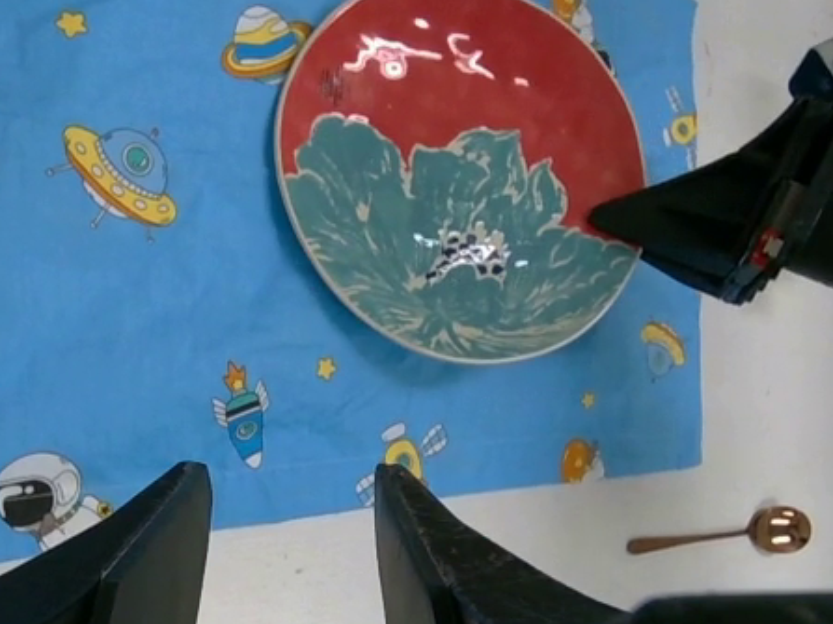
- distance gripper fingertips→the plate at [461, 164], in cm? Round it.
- 32cm
